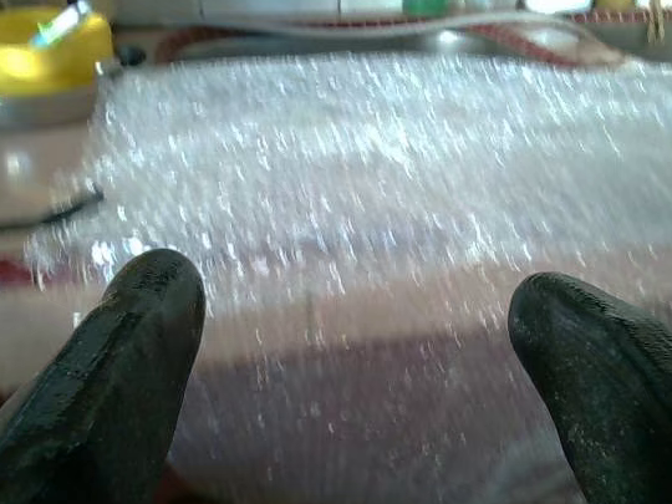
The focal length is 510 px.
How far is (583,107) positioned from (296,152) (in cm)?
18.8

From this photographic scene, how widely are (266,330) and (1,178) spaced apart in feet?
0.615

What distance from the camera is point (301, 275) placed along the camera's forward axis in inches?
9.17

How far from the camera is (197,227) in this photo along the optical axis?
23.6cm

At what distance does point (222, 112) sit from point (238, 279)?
0.128 metres

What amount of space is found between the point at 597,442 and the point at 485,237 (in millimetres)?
179

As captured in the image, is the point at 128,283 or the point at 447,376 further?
the point at 447,376

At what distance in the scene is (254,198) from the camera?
0.249 meters

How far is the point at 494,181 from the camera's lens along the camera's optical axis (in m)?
0.266

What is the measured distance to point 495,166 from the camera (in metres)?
0.274

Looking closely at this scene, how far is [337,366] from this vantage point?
11.84 inches

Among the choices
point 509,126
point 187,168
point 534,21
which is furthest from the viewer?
point 534,21

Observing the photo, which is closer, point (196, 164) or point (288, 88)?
point (196, 164)

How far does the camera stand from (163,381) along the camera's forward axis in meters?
0.079

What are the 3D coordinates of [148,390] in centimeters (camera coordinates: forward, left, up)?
(7.3, 2.8, -2.0)

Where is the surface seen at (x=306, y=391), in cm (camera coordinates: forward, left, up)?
(31.7, 1.9, -8.9)

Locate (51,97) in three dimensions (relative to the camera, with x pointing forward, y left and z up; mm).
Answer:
(338, 195, 106)

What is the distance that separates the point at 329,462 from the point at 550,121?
293 mm

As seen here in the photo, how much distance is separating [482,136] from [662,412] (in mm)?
249

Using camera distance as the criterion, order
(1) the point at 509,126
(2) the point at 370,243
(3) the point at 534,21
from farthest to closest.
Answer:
(3) the point at 534,21, (1) the point at 509,126, (2) the point at 370,243

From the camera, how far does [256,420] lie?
1.108 feet

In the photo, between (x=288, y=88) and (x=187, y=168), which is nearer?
(x=187, y=168)

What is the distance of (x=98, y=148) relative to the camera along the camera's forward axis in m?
0.281
